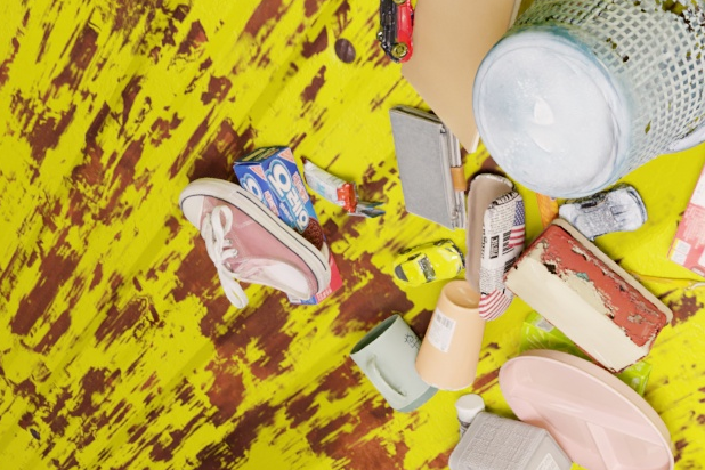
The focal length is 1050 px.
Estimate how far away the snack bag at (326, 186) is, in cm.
129.0
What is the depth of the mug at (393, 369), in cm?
133.5
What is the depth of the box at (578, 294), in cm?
112.0
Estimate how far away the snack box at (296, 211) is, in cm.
134.7
